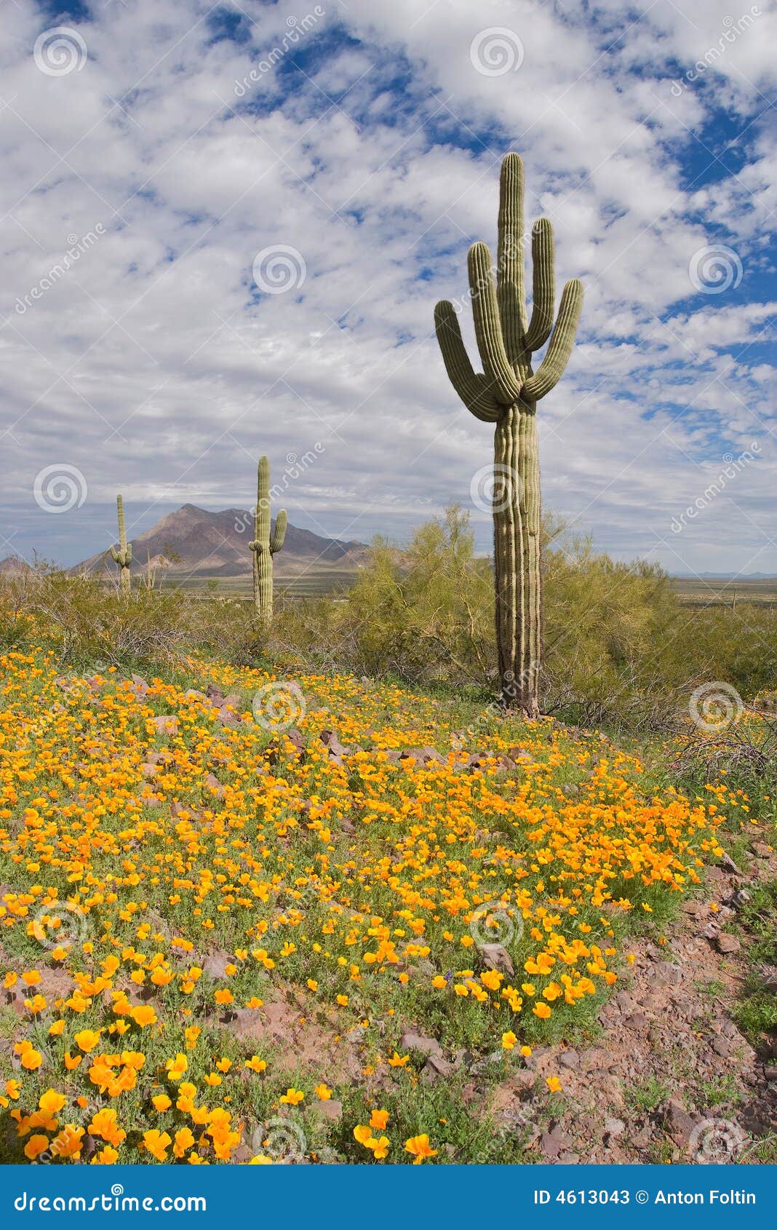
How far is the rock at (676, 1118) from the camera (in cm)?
268.6
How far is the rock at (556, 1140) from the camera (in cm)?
249.4
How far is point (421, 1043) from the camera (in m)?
2.846
